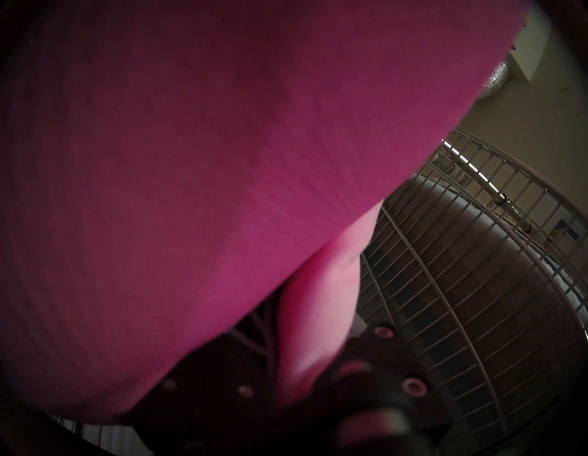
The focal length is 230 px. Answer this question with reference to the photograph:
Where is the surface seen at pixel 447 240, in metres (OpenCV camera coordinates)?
(0.182, 0.021, 0.242)

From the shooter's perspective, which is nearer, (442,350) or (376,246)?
(442,350)

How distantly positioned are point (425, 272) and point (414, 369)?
22.6 cm

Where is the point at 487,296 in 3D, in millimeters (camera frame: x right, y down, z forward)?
(187, 71, 180)

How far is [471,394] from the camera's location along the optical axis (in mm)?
154

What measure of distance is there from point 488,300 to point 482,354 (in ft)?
0.167

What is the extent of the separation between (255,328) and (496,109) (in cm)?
297.0

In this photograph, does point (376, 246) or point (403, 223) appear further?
point (376, 246)

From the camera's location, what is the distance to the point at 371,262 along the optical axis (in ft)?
1.138

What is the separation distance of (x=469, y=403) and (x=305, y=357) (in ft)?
0.709

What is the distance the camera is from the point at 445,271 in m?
0.230

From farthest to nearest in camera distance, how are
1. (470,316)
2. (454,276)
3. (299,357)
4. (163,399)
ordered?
(454,276)
(470,316)
(299,357)
(163,399)

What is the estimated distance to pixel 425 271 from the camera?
0.819 ft

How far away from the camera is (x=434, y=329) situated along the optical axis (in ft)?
0.715

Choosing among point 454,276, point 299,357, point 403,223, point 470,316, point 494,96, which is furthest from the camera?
point 494,96

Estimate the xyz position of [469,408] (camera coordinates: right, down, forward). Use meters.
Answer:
(0.163, 0.170, 0.148)

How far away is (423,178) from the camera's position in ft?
1.003

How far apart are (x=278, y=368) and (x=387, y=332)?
0.136ft

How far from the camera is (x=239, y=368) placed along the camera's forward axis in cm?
6.1

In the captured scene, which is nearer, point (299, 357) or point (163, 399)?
point (163, 399)

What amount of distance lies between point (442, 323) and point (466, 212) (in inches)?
4.91

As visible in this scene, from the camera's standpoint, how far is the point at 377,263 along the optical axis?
33.0 centimetres

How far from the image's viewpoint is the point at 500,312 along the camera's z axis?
163 millimetres
